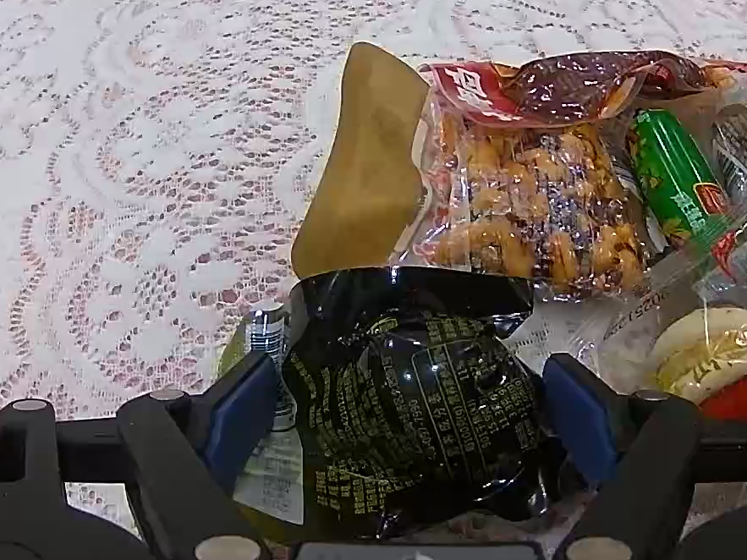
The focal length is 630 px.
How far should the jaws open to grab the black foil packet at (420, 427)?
Measured across, the black foil packet at (420, 427) comes to 5.6 centimetres.

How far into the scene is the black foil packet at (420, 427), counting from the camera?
Along the camera's viewing axis, the black foil packet at (420, 427) is 13.0 centimetres out.

